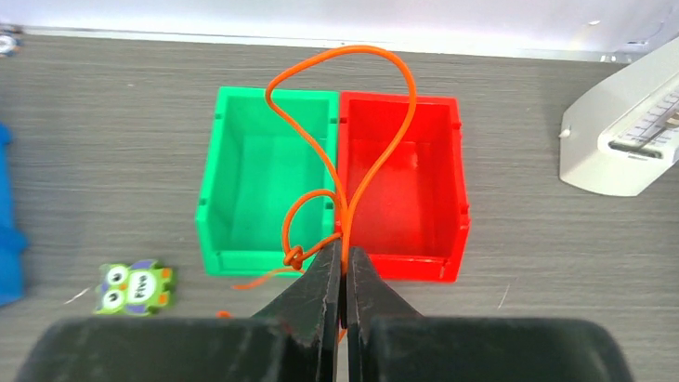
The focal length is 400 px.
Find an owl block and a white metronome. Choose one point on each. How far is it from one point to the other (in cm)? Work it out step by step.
Owl block: at (134, 290), depth ≈ 38.7 cm
White metronome: at (646, 113), depth ≈ 37.3 cm
Gap across the image ≈ 51.5 cm
Depth gap = 38.7 − 37.3 = 1.4 cm
Straight-line distance = √(gap across the image² + depth gap²) = √(51.5² + 1.4²) = 51.5 cm
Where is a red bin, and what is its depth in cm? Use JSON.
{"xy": [411, 225], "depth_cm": 44.0}
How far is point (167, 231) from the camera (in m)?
0.428
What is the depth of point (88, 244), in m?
0.419
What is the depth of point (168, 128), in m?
0.473
